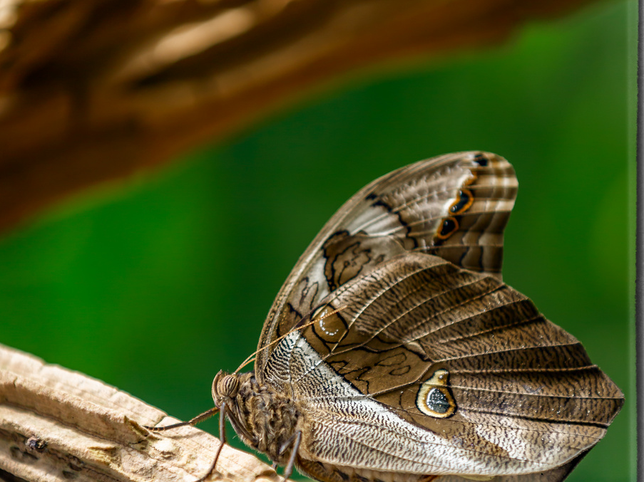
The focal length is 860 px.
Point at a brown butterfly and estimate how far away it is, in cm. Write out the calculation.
Location: (420, 355)
Edge pixels: (304, 255), (563, 478)
Apparent span = sqrt((563 - 304)^2 + (478 - 255)^2) = 342 px
Real span: about 5.3 cm
Depth = focal length * real span / apparent span = 860 * 5.3 / 342 = 13.3 cm
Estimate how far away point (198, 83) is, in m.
0.18
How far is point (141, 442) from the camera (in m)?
0.12
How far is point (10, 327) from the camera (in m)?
0.18
